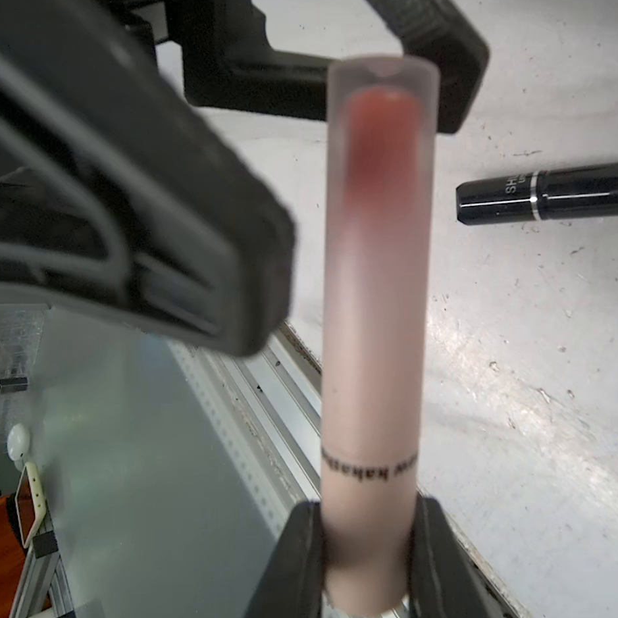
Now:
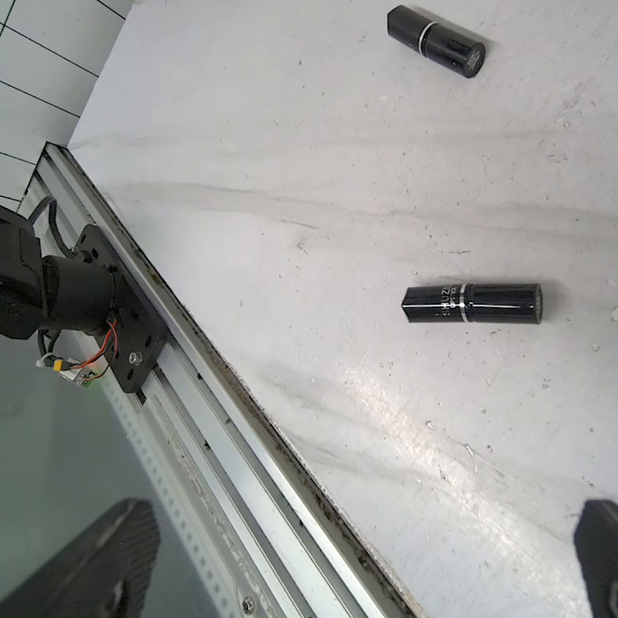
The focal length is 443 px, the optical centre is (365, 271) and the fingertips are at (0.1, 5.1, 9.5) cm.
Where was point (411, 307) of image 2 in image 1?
[465, 207]
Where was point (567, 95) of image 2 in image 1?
out of view
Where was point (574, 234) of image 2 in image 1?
out of view
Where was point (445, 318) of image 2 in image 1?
[510, 217]
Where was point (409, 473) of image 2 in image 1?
[471, 421]
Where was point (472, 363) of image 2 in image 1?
[547, 292]
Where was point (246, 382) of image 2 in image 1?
[291, 323]
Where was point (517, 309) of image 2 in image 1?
[610, 197]
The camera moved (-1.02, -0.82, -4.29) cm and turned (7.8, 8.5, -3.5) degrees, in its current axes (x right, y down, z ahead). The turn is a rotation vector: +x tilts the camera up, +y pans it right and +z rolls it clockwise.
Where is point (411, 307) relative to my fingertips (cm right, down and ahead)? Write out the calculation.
In image 1: (465, 207)
Lens distortion: small, but non-square pixels can throw off triangulation
Estimated depth ≈ 26.4 cm
Right of the camera ≈ 2.7 cm
Down from the camera ≈ 2.0 cm
From the fingertips = (right, down, depth) − fingertips = (2.7, 2.0, 26.4) − (0.1, 5.1, 9.5) = (2.6, -3.1, 16.9) cm
Between the fingers? no
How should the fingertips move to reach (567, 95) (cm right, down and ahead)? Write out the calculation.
In image 1: out of view, so can't triangulate
Estimated depth ≈ 25.2 cm
Right of the camera ≈ 11.6 cm
Down from the camera ≈ -9.3 cm
From the fingertips = (right, down, depth) − fingertips = (11.6, -9.3, 25.2) − (0.1, 5.1, 9.5) = (11.5, -14.4, 15.7) cm
Between the fingers? no
